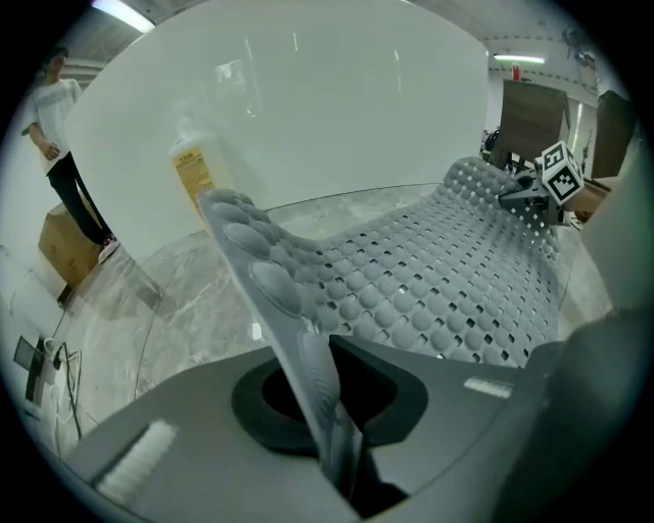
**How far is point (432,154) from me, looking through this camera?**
36cm

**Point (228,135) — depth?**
24cm

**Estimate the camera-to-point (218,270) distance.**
23cm

